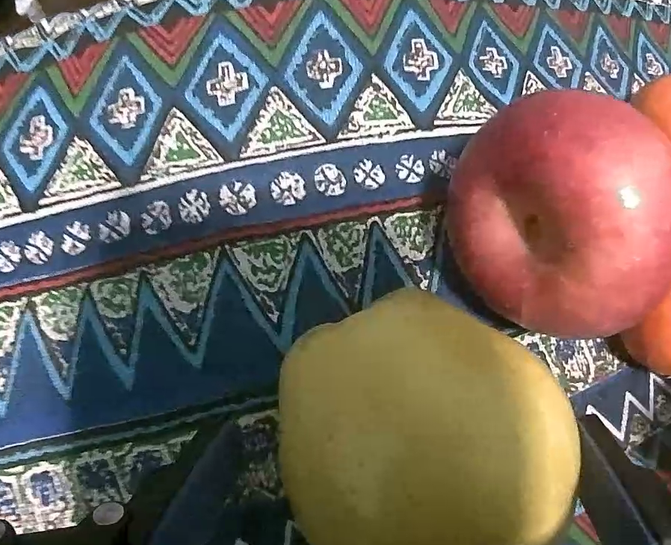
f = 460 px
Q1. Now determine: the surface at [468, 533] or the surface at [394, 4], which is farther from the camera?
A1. The surface at [394, 4].

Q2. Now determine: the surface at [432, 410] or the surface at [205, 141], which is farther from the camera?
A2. The surface at [205, 141].

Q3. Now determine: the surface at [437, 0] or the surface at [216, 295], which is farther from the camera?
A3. The surface at [437, 0].

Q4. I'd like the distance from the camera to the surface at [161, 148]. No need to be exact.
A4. 6 inches.

